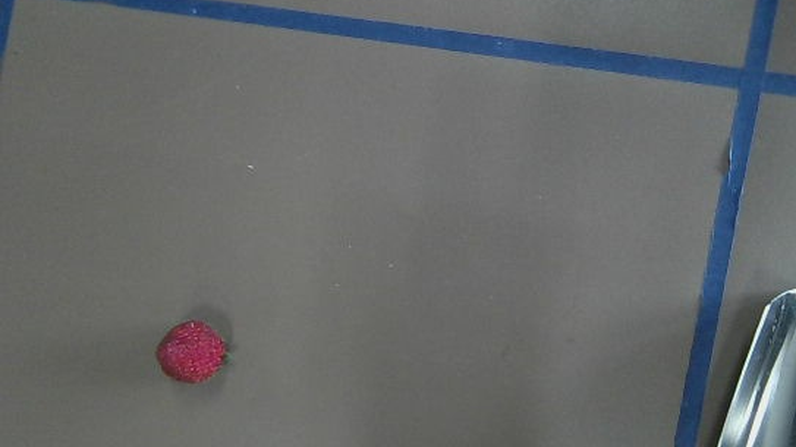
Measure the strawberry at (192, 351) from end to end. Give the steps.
Real size: about 3.0 cm
Opposite edges: (169, 375), (213, 330)
Size in the image = sqrt((213 - 169)^2 + (375 - 330)^2) = 63 px
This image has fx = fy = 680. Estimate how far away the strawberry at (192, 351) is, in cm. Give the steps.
Depth = focal length * real size / size in the image = 680 * 3.0 / 63 = 32.4 cm
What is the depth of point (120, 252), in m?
0.364
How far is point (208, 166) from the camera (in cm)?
35.7
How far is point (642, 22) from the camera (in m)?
0.328
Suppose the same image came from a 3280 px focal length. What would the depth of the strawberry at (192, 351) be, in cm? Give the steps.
Depth = focal length * real size / size in the image = 3280 * 3.0 / 63 = 156.2 cm
